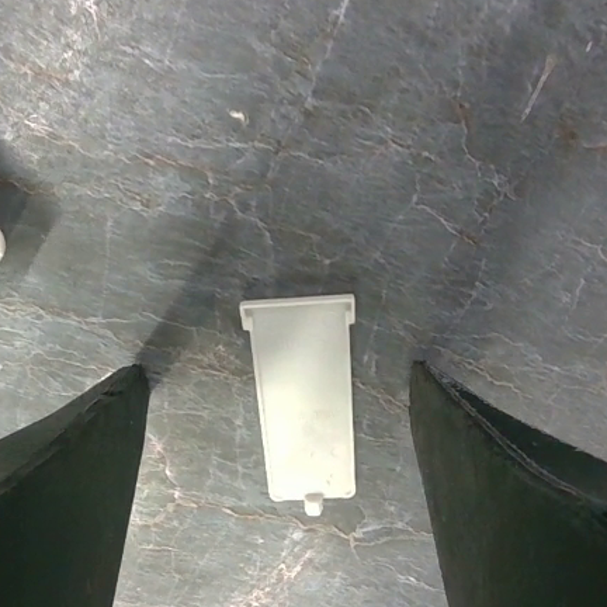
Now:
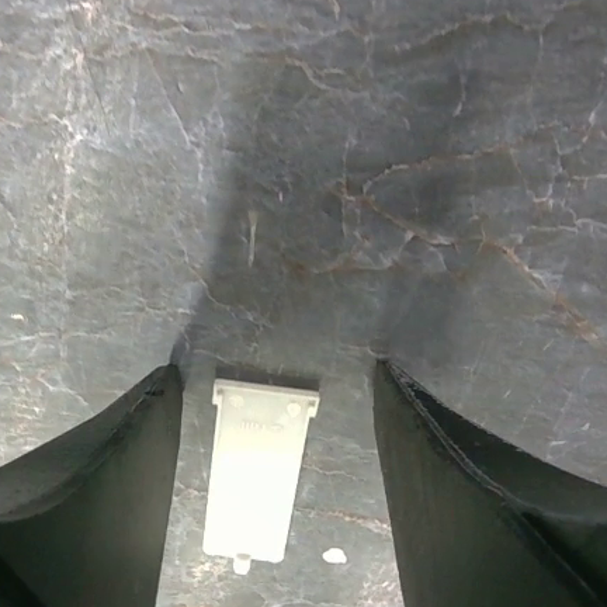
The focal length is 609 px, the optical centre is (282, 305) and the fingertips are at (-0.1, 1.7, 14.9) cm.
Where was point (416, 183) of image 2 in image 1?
out of view
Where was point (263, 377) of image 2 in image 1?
[474, 255]
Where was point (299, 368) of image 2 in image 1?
[520, 254]
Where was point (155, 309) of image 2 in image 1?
[398, 146]
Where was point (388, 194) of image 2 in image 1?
out of view
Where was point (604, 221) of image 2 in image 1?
out of view
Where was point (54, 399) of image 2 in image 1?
[235, 229]
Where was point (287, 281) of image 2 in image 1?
[551, 149]
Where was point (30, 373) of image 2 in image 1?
[222, 189]
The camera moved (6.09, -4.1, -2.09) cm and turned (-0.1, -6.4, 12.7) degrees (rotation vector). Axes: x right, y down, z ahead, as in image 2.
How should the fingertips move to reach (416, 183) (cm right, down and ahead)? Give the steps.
Same point in image 1: out of view, so can't triangulate
Depth by eye: about 13.1 cm
Right of the camera = (x - centre x) * depth / focal length = (416 - 282) * 13.1 / 609 = 2.9 cm
Down from the camera = (y - centre y) * depth / focal length = (183 - 305) * 13.1 / 609 = -2.6 cm
From the fingertips = (right, down, depth) - fingertips = (2.9, -2.6, 13.1) - (-0.1, 1.7, 14.9) = (3.0, -4.3, -1.8) cm
Between the fingers? no
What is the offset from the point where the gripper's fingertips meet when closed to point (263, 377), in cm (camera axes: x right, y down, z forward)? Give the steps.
Same point in image 1: (474, 255)
Lens distortion: small
With the camera's turn undone = (474, 255) rotated by (0.1, 6.4, -12.7) degrees = (535, 201)
Shift in x = 535 - 263 = 272 px
Pixels from centre = 535 - 282 = 253 px
Depth = (focal length * move right - pixels from centre * move ahead) / shift = (609 * 6.09 - 253 * (-2.09)) / 272 = (3708.81 - (-528.77)) / 272 = 4237.58 / 272 = 15.6 cm
Right of the camera = (x - centre x) * depth / focal length = (263 - 282) * 15.6 / 609 = -0.5 cm
Down from the camera = (y - centre y) * depth / focal length = (377 - 305) * 15.6 / 609 = 1.8 cm
From the fingertips = (right, down, depth) - fingertips = (-0.5, 1.8, 15.6) - (-0.1, 1.7, 14.9) = (-0.4, 0.1, 0.7) cm
Between the fingers? yes
